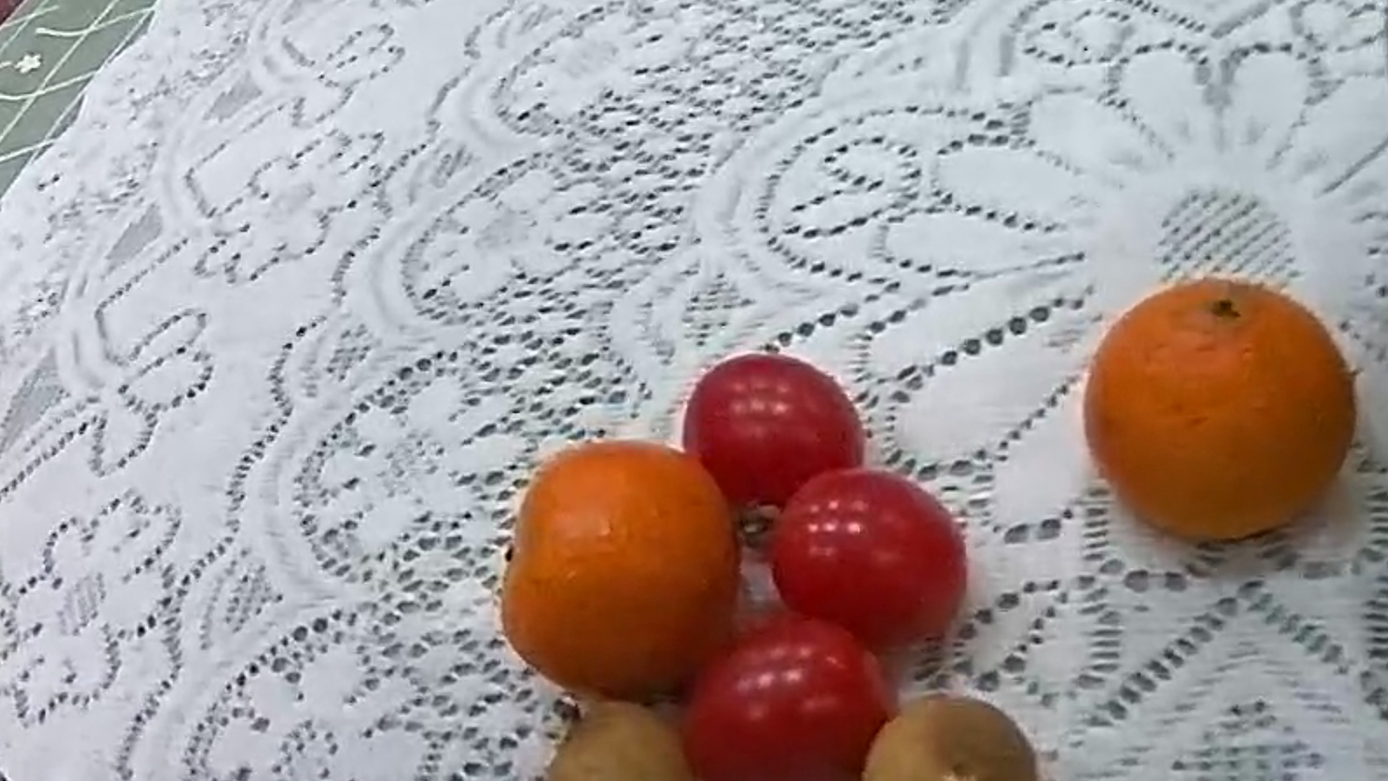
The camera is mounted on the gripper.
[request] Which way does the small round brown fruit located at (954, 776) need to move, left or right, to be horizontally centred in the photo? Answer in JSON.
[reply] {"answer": "left"}
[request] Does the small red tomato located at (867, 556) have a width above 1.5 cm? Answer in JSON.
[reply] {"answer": true}
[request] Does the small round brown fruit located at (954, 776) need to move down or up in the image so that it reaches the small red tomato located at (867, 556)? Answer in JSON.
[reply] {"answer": "up"}
